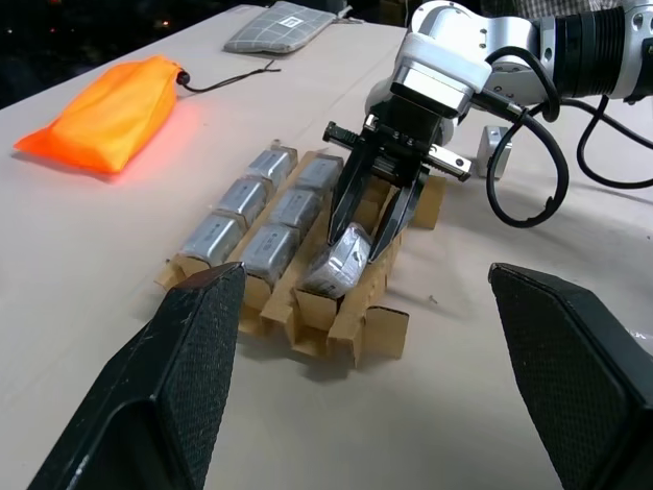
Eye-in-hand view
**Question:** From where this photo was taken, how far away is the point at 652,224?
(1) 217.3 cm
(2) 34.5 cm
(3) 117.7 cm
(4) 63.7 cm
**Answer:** (2) 34.5 cm

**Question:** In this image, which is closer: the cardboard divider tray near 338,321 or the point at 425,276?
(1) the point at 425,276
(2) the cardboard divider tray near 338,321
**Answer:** (2) the cardboard divider tray near 338,321

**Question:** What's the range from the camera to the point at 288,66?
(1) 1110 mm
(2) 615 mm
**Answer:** (2) 615 mm

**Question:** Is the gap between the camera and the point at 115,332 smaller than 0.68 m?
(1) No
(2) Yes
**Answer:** (2) Yes

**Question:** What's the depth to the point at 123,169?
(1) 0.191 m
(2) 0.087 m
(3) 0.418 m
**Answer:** (3) 0.418 m

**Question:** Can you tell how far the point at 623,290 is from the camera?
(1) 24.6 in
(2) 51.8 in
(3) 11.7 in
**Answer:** (3) 11.7 in

